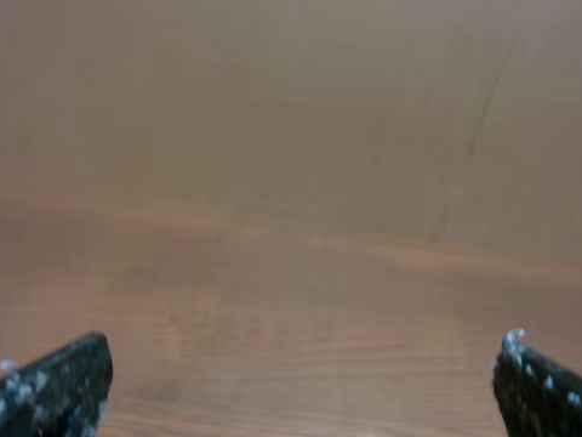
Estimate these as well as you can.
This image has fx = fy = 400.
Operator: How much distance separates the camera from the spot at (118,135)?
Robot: 63.0 centimetres
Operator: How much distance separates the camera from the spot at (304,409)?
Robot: 34.7 centimetres
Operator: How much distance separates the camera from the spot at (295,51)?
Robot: 57.1 centimetres
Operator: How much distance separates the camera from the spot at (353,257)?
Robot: 58.3 centimetres
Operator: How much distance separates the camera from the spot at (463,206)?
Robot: 67.6 centimetres
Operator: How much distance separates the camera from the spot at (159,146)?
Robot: 63.7 centimetres
